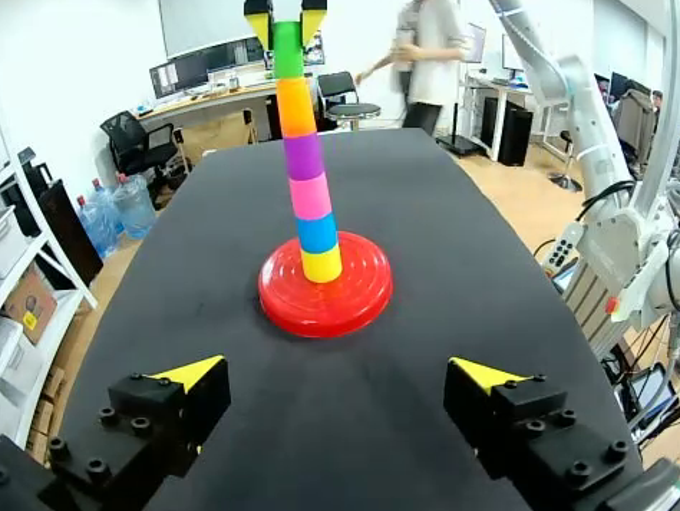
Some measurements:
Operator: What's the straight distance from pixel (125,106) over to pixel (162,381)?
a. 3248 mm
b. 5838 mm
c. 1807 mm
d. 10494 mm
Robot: a
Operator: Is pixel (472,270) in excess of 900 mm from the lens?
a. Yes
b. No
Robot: b
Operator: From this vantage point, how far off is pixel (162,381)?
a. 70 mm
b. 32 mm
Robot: a
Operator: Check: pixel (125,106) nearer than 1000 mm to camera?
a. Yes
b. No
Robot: b
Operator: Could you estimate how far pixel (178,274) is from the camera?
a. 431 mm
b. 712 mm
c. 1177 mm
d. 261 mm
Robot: a
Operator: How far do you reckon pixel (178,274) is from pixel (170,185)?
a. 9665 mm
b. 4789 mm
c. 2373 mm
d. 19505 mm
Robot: c
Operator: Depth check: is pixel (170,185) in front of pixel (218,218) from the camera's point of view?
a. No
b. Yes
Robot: a
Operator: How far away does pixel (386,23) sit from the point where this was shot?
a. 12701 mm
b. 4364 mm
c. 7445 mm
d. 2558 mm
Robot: d
